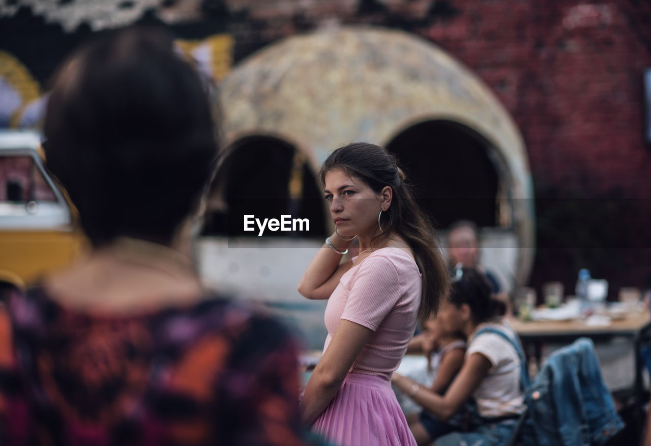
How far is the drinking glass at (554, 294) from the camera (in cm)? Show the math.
Edges: (553, 281), (553, 307)
Real size ~ 22.6 cm
Apparent size = 307 - 281 = 26 px
Focal length ~ 670 px
Distance from the camera = focal length * real size / apparent size = 670 * 22.6 / 26 = 582.4 cm
